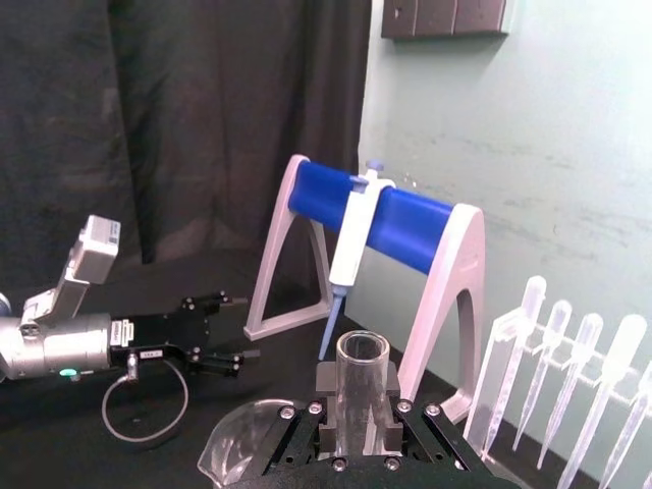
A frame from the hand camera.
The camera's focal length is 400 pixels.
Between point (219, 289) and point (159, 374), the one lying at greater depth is point (219, 289).
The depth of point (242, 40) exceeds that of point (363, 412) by 632 millimeters.
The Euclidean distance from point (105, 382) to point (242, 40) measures 639 millimeters.
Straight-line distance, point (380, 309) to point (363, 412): 947 millimeters.
